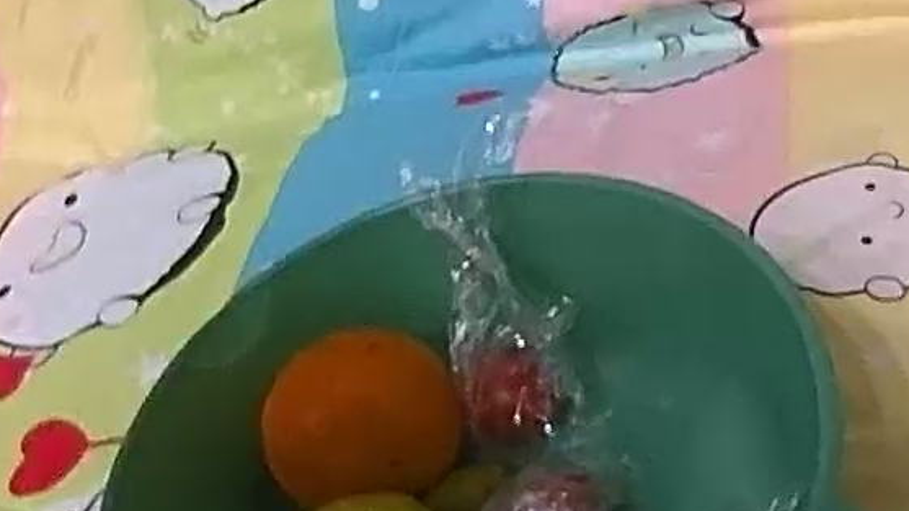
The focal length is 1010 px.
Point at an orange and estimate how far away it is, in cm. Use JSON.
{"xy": [363, 405], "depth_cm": 29.9}
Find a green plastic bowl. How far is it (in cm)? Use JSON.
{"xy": [699, 359], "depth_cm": 30.1}
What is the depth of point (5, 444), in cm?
39.9
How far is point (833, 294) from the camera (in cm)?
35.1
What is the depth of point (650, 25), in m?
0.491
